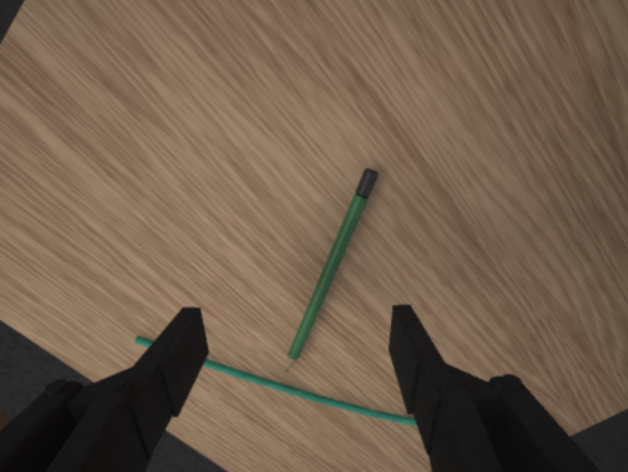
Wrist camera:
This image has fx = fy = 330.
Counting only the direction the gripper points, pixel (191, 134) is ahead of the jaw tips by 2.2 in.
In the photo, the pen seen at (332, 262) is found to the right of the gripper.
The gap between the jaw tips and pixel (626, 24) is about 7.1 in.
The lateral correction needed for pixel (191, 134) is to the left.
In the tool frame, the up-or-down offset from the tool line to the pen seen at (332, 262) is 0.3 in up.
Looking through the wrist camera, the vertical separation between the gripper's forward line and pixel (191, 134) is 2.7 in up.
